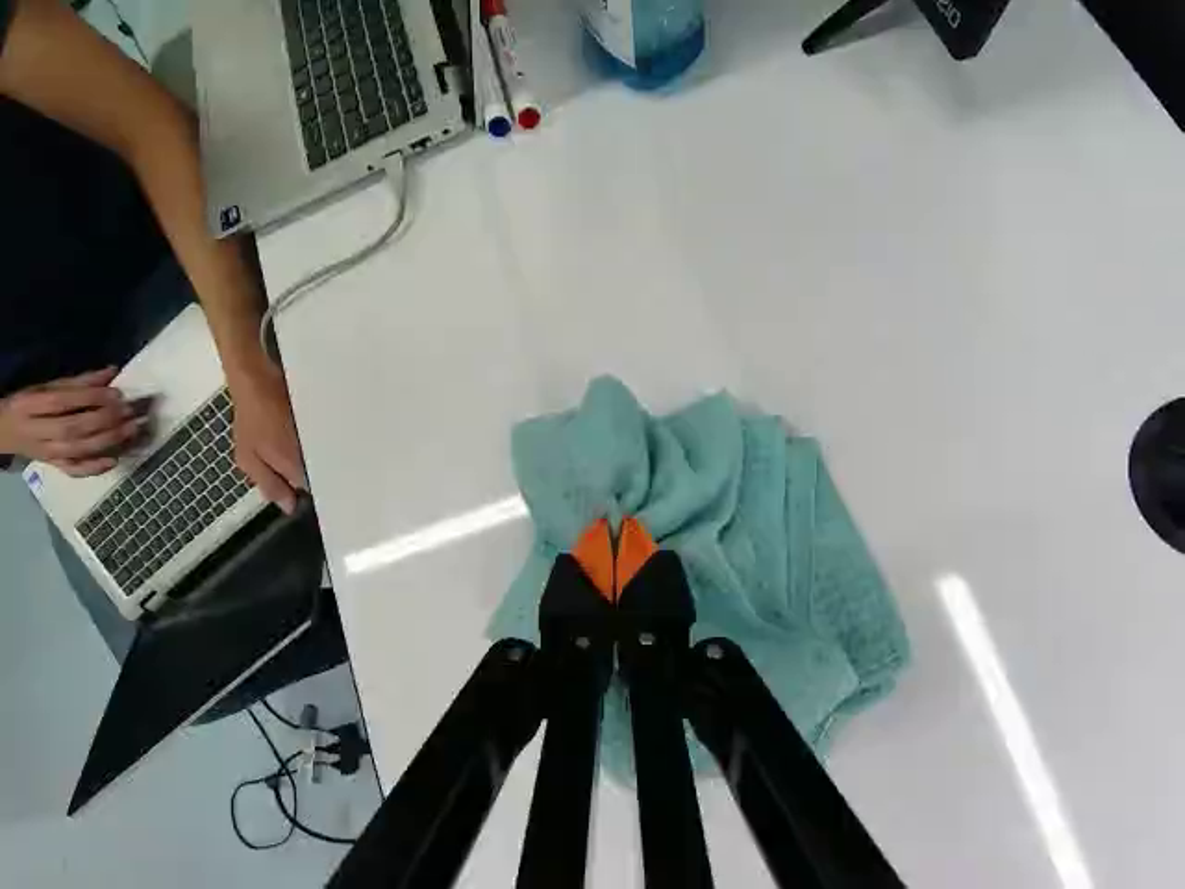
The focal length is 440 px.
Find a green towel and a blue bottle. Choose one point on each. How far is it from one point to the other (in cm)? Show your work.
Green towel: pixel (730, 491), depth ≈ 22.8 cm
Blue bottle: pixel (643, 41), depth ≈ 26.7 cm
Gap across the image ≈ 27.7 cm
Depth gap = 26.7 − 22.8 = 3.9 cm
Distance = √(gap across the image² + depth gap²) = √(27.7² + 3.9²) = 28.0 cm
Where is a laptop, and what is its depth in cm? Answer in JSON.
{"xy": [315, 87], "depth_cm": 33.8}
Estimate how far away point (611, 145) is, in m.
0.30
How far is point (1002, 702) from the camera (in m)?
0.22
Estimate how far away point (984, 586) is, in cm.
22.6
